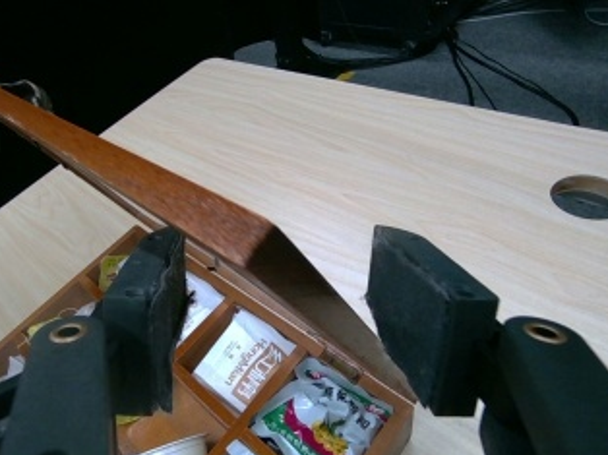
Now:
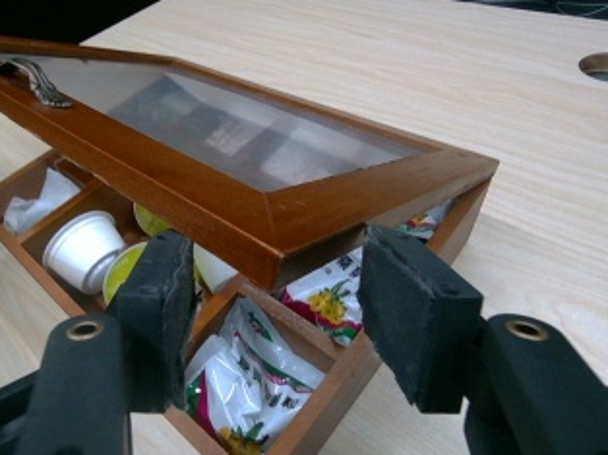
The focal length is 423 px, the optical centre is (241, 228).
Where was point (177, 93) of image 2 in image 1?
hidden
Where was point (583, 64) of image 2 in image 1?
[558, 187]
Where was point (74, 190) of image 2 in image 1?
hidden
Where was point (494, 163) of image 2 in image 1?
hidden
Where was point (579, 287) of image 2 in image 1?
out of view
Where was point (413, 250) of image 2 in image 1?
on the gripper
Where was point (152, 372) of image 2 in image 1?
on the gripper
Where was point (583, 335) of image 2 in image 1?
out of view
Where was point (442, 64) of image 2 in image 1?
[409, 189]
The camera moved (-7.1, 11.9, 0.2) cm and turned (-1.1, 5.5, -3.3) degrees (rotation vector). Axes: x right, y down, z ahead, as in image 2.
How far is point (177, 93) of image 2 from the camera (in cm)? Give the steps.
In image 1: hidden, so can't triangulate
Estimated depth ≈ 25.9 cm
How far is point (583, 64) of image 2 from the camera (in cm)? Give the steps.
In image 1: (558, 187)
Lens distortion: small
Corrected for the turn = (558, 187) rotated by (1.1, -5.5, 3.3) degrees = (501, 198)
Shift in y = 198 − 64 = 134 px
Pixels from centre = 198 − 228 = -30 px
Depth = (focal length × move down − pixels from centre × move ahead) / shift = (423 × 11.9 − (-30) × 0.2) / 134 = (5033.7 − (-6)) / 134 = 5039.7 / 134 = 37.6 cm
